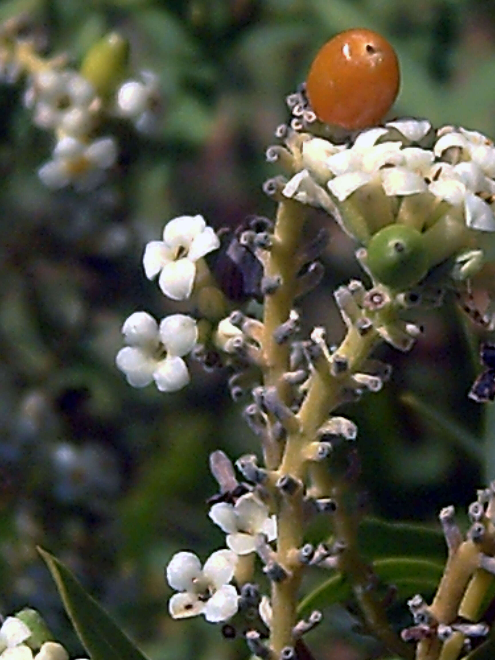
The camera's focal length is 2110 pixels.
> I'm curious how wide the green leaf at 387,573 is.
4 mm
> quick check: the dark green leaf at 400,540 or the green seed pod at 398,256 closer to cam?
the green seed pod
